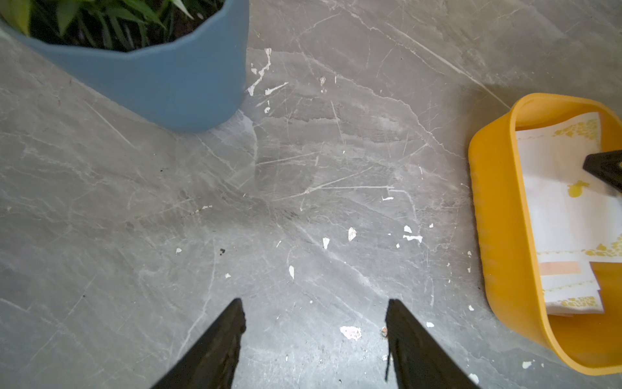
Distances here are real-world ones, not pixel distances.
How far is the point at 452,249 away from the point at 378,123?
0.519ft

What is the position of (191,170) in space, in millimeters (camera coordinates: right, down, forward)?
(-117, -16, 211)

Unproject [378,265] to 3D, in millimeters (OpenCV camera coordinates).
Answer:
(69, 76, 227)

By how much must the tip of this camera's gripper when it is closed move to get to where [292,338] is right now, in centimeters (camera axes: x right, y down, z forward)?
(-1.9, 8.0, 10.6)

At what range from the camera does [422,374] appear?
67 mm

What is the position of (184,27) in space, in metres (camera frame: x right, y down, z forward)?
(-0.067, -0.078, 0.112)

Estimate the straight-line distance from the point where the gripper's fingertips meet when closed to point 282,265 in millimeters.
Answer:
120

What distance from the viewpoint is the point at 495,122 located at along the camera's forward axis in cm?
23.4

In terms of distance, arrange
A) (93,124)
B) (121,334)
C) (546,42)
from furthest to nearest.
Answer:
(546,42) → (93,124) → (121,334)

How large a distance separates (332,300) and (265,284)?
66 millimetres

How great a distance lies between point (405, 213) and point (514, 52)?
29.9 cm

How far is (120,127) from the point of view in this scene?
20.6 centimetres

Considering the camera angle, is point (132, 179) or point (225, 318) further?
point (132, 179)

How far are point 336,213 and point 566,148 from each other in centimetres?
31.2

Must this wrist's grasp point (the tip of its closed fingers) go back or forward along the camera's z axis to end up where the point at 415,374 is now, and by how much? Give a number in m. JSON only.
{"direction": "back", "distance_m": 0.023}

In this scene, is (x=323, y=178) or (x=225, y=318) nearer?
(x=225, y=318)

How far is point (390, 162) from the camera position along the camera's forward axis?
250 millimetres

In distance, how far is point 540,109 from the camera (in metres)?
0.235

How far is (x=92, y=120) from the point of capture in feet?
0.665

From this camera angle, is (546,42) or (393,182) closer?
(393,182)

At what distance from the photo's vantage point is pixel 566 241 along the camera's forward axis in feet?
0.826

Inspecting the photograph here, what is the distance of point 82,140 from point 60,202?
0.054 m

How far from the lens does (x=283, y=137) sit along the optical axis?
0.232 meters

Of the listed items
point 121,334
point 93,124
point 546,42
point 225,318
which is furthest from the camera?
point 546,42

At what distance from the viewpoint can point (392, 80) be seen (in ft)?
0.889

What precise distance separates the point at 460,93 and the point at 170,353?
1.364 ft

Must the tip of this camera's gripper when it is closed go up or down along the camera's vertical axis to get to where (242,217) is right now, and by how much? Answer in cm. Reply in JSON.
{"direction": "up", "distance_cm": 2.4}
